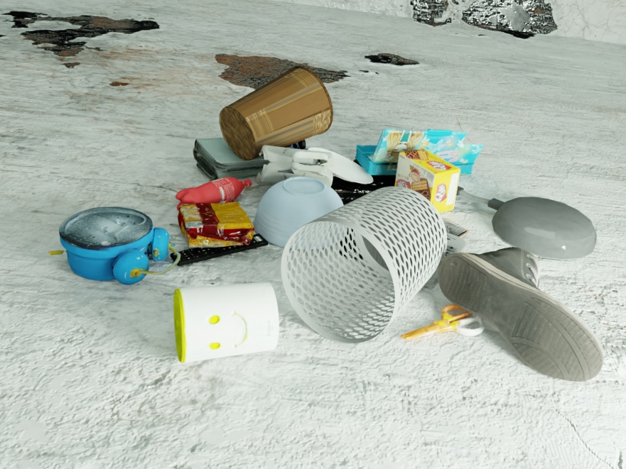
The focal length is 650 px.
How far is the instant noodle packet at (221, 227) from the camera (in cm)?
96.8
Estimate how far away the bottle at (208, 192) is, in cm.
106.9
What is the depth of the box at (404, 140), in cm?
127.5
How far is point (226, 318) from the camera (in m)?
0.700
